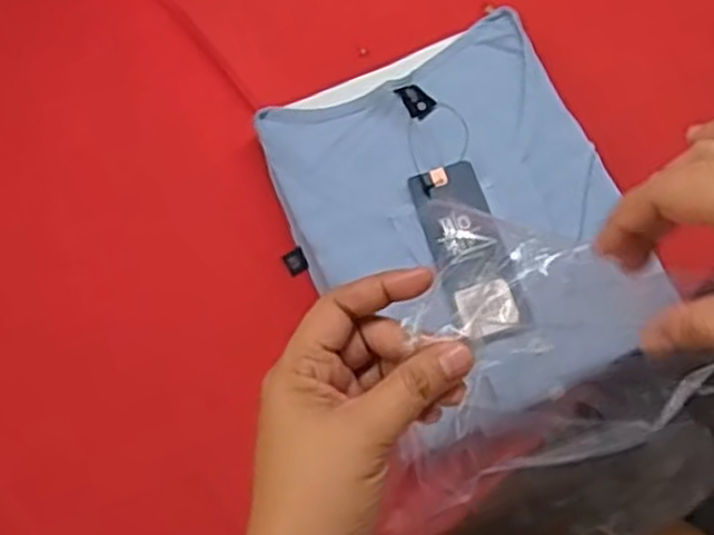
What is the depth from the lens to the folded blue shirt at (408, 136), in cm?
57.8
